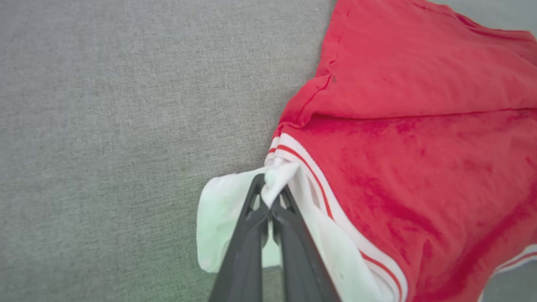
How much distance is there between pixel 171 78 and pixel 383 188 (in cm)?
16.1

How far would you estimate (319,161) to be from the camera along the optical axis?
142mm

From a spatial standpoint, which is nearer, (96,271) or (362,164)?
(96,271)

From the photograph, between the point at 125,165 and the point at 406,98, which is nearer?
the point at 125,165

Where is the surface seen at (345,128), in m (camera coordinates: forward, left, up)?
(0.154, -0.053, 0.015)

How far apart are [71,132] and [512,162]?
0.320 metres

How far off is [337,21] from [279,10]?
5.5 cm

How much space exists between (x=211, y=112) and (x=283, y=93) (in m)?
0.055

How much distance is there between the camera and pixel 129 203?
0.124 meters

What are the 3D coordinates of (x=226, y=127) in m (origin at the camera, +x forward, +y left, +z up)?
(0.148, 0.027, 0.015)

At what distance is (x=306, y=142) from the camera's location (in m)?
0.144

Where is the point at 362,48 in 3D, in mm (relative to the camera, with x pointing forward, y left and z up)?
(196, -84, 92)

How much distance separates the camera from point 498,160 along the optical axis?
16.8 centimetres

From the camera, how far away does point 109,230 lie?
0.118 meters

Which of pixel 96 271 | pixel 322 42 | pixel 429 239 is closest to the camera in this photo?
pixel 96 271

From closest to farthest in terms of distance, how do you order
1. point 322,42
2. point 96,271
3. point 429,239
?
point 96,271 < point 429,239 < point 322,42

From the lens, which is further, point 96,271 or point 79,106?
point 79,106

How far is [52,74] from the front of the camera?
14.7 centimetres

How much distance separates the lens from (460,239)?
0.141m

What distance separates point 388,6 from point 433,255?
241 mm

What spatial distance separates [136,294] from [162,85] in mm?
126

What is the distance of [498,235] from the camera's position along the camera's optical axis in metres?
0.151

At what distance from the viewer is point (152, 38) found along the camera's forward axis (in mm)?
168
